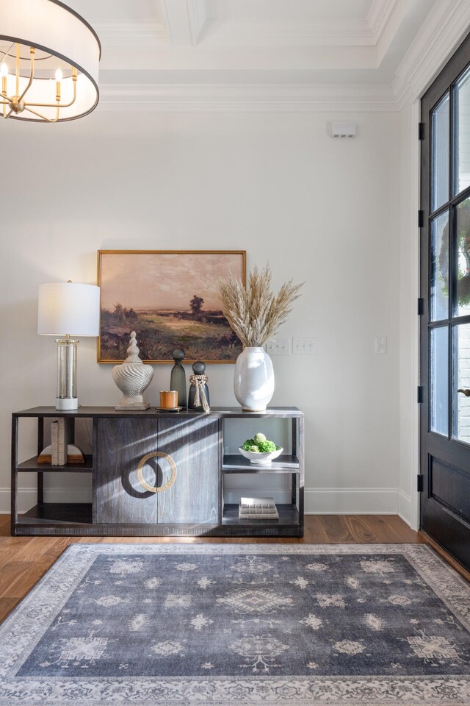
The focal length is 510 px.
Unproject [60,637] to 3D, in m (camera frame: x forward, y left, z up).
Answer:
(1.82, 0.63, -1.02)

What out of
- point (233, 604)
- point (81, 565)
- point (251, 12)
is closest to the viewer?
point (233, 604)

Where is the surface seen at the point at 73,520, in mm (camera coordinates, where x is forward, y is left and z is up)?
(2922, 929, -962)

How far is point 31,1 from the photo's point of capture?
4.78ft

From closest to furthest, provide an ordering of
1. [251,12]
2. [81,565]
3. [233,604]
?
[233,604] < [81,565] < [251,12]

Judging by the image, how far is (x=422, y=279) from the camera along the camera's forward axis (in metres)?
2.98

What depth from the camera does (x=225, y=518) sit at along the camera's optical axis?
2945 millimetres

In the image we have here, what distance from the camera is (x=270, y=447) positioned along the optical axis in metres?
2.93

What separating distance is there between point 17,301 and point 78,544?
1.59m

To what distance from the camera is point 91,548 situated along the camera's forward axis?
105 inches

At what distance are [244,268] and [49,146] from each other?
1.51 meters

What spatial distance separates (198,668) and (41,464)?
1742mm

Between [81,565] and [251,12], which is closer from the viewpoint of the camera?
[81,565]

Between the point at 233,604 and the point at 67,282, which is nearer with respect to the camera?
the point at 233,604

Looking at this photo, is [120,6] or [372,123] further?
[372,123]

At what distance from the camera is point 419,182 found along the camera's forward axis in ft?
9.93

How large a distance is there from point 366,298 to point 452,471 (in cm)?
124

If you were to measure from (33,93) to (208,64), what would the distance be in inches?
61.5

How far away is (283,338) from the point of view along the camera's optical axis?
331cm

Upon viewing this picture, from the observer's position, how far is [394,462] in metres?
3.33

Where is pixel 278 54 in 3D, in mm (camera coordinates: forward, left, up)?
(3104, -267, 1827)

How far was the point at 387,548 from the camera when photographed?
2.67 m

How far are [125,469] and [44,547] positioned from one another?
58 centimetres
